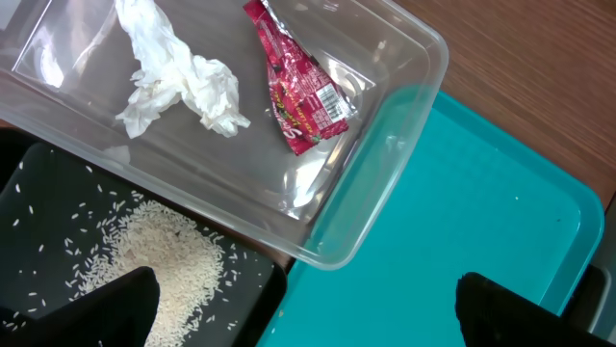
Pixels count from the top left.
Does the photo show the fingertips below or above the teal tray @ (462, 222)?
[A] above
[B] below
B
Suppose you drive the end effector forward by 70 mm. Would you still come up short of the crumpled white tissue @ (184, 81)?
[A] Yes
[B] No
A
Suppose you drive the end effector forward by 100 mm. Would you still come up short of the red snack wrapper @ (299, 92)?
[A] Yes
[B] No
A
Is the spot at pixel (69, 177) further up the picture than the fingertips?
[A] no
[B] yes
B
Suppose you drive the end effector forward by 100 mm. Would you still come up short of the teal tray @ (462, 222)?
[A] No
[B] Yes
B
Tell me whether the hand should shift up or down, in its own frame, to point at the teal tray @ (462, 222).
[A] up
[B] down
B
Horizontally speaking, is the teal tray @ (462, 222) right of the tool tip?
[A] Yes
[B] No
A
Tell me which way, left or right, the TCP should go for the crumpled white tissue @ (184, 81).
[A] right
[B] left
B
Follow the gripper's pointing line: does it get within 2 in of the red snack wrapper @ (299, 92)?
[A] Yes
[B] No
A
